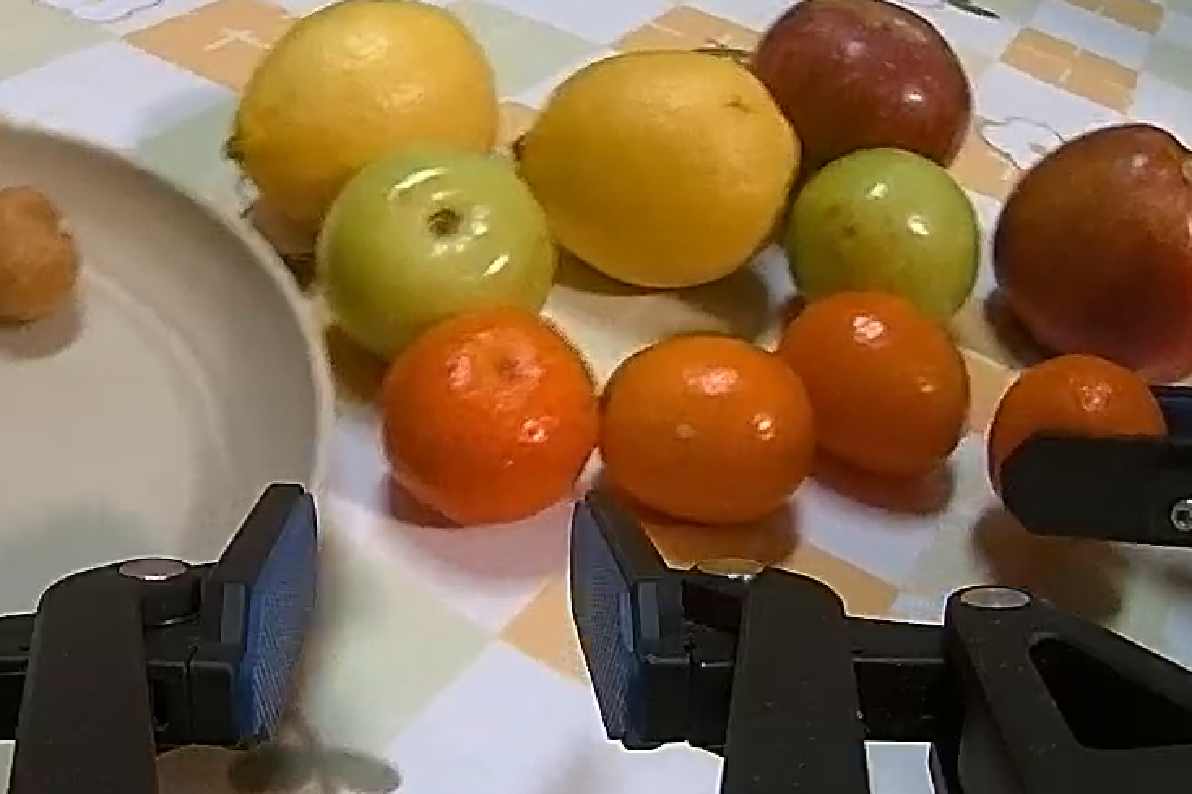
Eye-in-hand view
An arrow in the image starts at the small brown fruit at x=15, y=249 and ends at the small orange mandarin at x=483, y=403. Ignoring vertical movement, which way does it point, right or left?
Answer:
right
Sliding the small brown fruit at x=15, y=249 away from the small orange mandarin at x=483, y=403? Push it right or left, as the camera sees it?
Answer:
left
